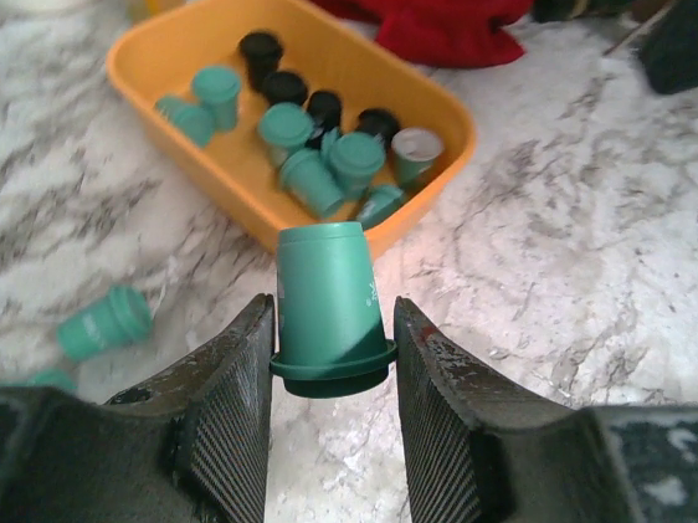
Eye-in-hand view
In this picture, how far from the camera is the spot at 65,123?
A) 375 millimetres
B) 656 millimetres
A)
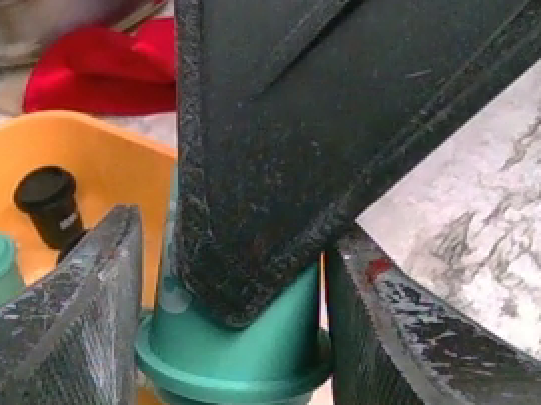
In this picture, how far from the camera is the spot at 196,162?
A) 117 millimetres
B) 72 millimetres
A)
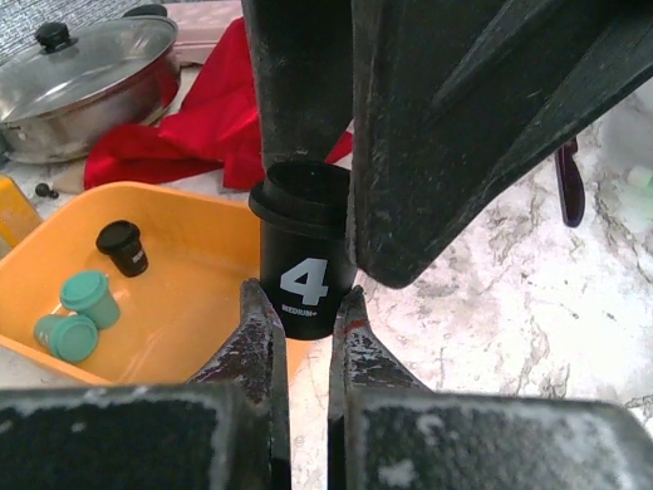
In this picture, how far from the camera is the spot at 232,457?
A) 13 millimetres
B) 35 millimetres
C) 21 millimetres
B)
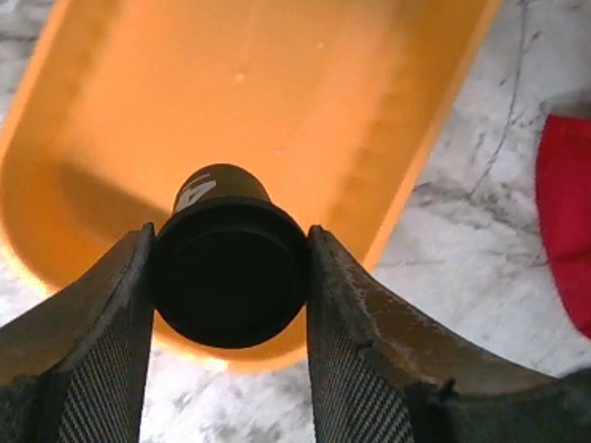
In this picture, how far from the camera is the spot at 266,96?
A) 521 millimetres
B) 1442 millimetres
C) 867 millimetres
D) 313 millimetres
D)
